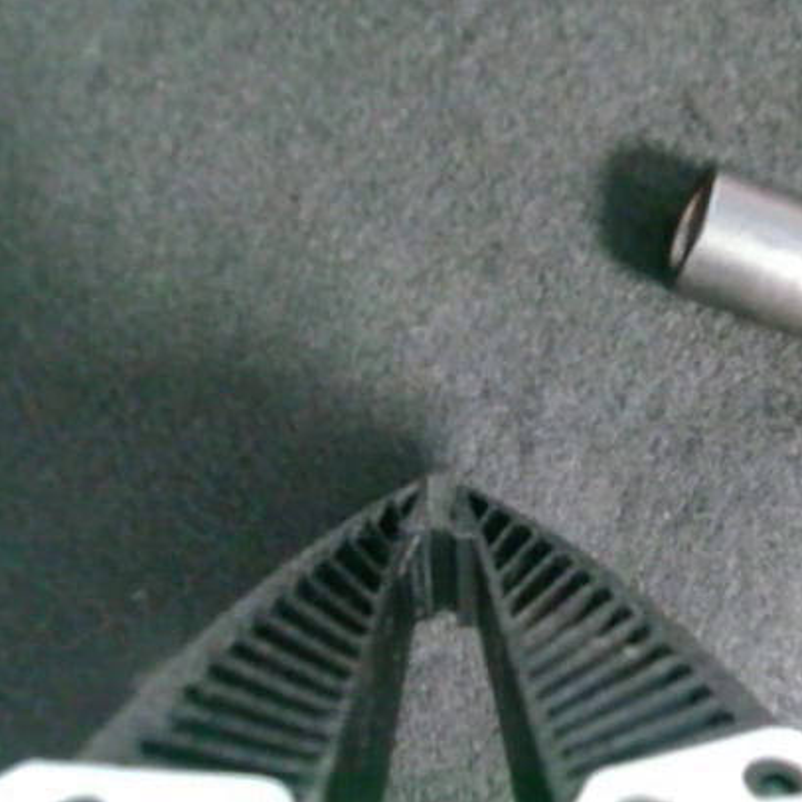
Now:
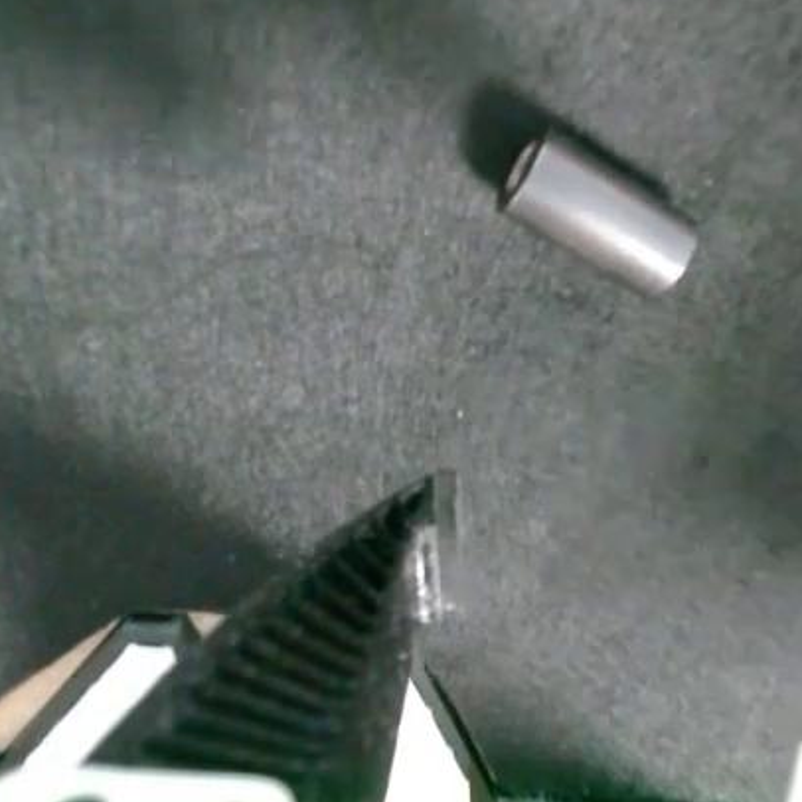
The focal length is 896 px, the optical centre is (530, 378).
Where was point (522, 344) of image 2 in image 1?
[733, 491]
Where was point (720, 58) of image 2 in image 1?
out of view
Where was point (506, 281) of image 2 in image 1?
[693, 404]
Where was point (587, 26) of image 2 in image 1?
[727, 50]
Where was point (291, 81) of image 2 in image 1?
[372, 197]
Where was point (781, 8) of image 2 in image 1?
out of view
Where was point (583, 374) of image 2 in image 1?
out of view
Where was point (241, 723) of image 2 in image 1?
on the gripper
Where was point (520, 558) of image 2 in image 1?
out of view
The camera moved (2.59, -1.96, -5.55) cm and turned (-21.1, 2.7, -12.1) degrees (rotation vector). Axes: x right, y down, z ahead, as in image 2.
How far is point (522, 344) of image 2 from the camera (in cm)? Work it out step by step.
Same point in image 1: (733, 491)
Lens distortion: small
Corrected for the turn = (733, 491) rotated by (21.1, -2.7, 12.1) degrees = (698, 196)
Disparity in x = 698 - 522 = 176 px
Pixels from centre = 698 - 530 = 168 px
Depth = (focal length * move right - pixels from centre * move ahead) / disparity = (896 * 2.59 - 168 * (-5.55)) / 176 = (2320.64 - (-932.4)) / 176 = 3253.04 / 176 = 18.5 cm
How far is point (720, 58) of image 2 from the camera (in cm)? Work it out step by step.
Same point in image 1: out of view, so can't triangulate
Estimated depth ≈ 16.3 cm
